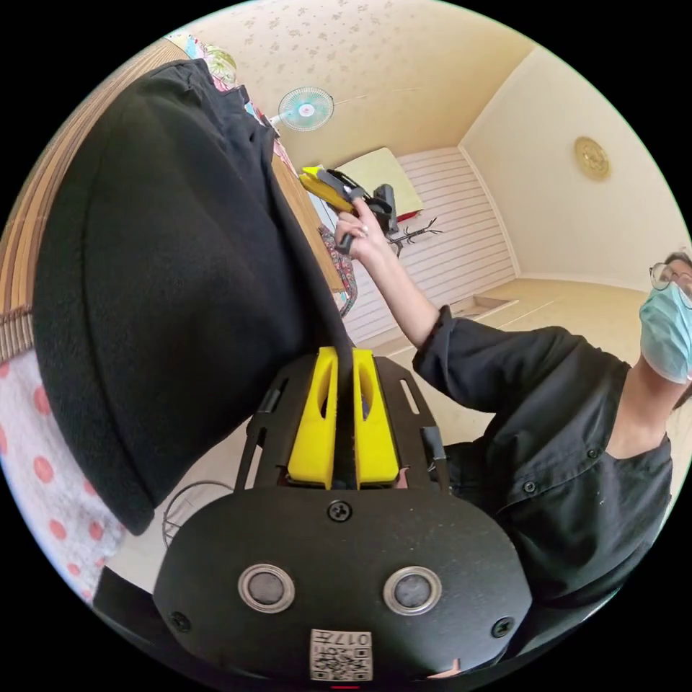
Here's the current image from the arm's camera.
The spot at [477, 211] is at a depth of 266.8 centimetres.
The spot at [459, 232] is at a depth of 286.0 centimetres.
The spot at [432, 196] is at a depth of 267.7 centimetres.
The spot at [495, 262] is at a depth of 296.5 centimetres.
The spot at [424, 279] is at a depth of 325.5 centimetres.
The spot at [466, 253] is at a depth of 298.7 centimetres.
